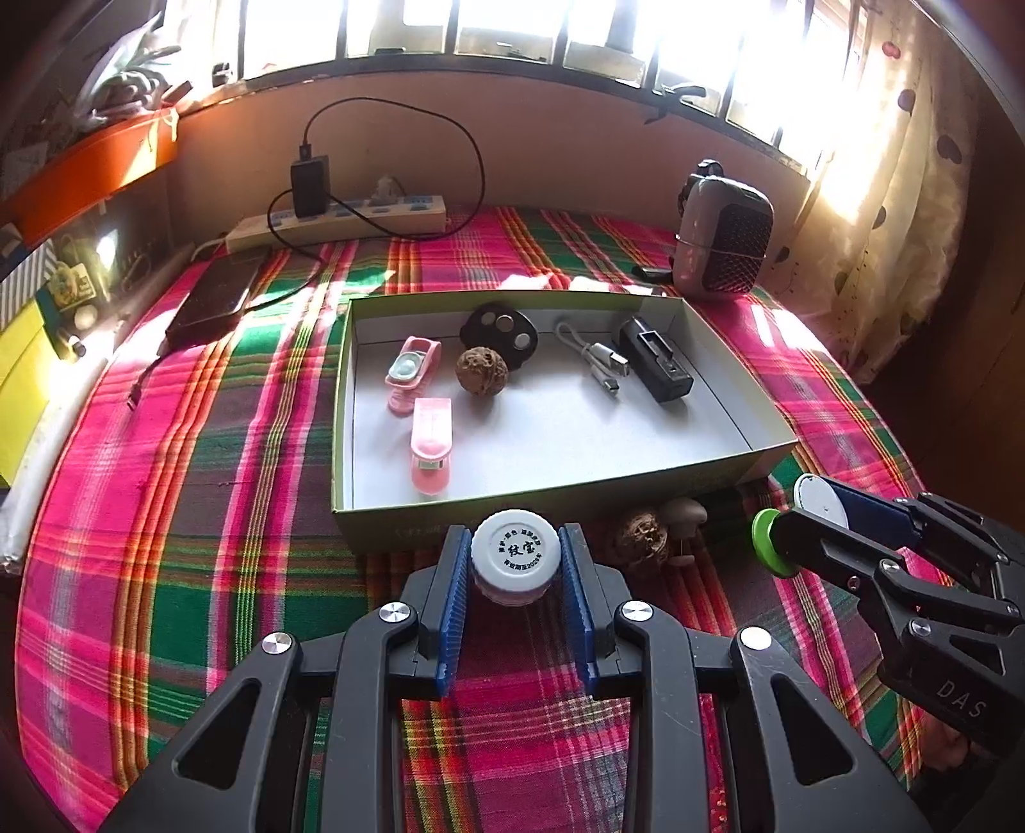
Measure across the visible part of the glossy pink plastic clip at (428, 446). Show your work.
True size ~ 1.7 cm
Endpoints: (410, 446), (451, 446)
Apparent size = 451 - 410 = 41 px
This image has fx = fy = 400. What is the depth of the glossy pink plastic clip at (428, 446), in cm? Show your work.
Distance = focal length * true size / apparent size = 400 * 1.7 / 41 = 16.6 cm
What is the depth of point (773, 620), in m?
0.15
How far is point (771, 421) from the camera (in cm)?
20.3
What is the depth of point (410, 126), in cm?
36.8
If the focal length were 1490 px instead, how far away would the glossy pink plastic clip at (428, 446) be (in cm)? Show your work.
Distance = focal length * true size / apparent size = 1490 * 1.7 / 41 = 61.8 cm
